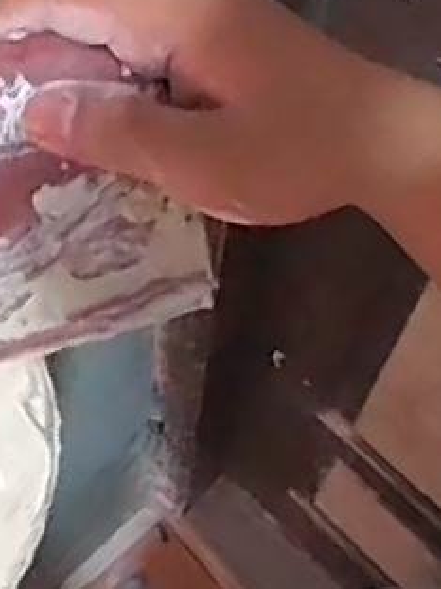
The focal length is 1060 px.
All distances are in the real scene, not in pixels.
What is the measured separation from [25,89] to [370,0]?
346 millimetres

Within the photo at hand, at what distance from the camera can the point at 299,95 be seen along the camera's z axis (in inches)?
12.37

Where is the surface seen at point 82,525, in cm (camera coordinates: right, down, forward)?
(-18.7, 30.7, 145.3)

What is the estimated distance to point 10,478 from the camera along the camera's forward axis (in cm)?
33.6

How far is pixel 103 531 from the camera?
1.456 metres

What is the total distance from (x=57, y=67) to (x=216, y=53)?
46 millimetres

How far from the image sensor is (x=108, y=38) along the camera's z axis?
11.44 inches

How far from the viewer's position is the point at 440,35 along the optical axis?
0.591 meters

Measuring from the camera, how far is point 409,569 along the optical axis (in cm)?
119.1

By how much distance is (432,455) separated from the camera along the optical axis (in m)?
0.909

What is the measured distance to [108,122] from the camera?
0.936ft

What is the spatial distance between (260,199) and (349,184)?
3.1cm

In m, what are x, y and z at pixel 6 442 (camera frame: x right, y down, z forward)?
(-0.068, 0.046, 0.338)

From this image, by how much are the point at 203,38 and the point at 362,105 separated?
0.194ft

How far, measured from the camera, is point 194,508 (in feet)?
4.673

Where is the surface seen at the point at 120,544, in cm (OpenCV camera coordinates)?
(-13.6, 33.1, 145.4)
